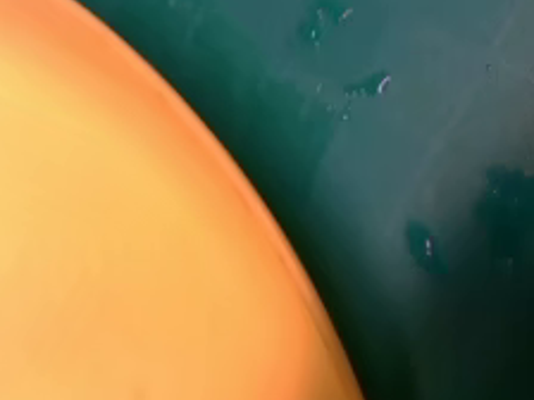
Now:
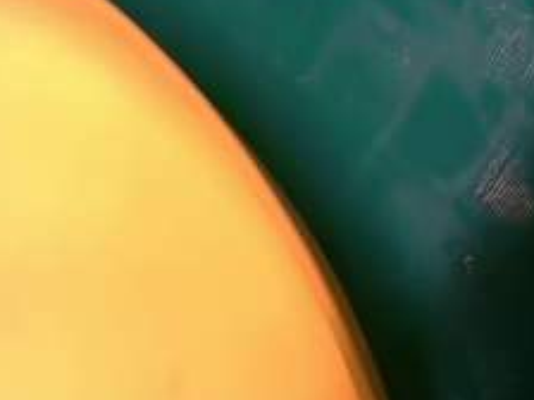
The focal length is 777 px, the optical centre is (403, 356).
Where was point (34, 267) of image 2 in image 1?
out of view
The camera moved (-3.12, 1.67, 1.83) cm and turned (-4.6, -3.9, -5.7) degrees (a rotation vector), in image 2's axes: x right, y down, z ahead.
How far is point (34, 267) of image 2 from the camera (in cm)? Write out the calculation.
Same point in image 1: out of view, so can't triangulate
Depth ≈ 11.8 cm
